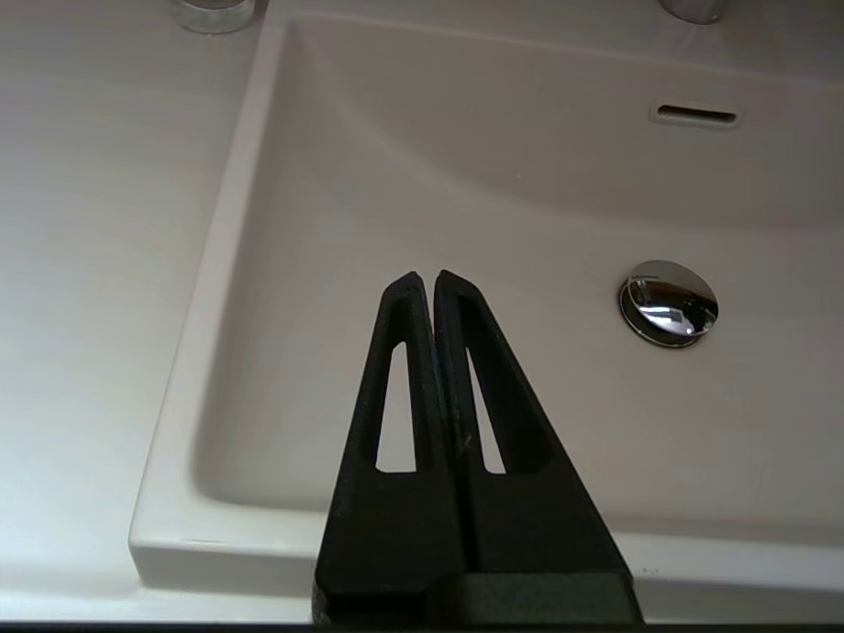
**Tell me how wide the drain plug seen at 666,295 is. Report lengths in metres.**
0.060 meters.

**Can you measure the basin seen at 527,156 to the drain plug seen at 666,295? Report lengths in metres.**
0.134 meters.

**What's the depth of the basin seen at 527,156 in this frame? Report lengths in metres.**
0.415 meters.

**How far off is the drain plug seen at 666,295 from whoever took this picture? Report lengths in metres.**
0.400 meters.

